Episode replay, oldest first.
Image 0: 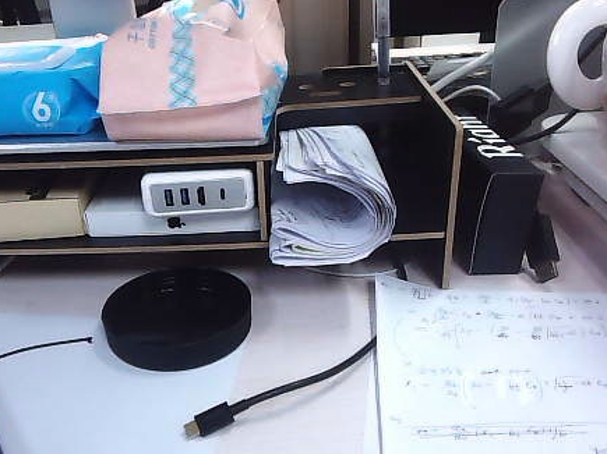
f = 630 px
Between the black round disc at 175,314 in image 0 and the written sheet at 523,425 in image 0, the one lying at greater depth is the black round disc.
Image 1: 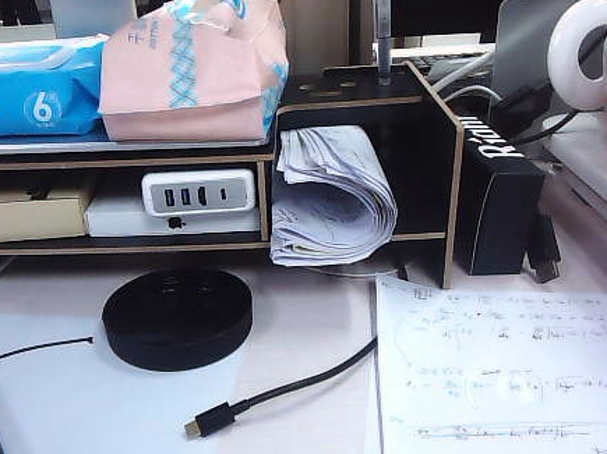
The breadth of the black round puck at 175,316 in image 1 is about 9.7 centimeters.
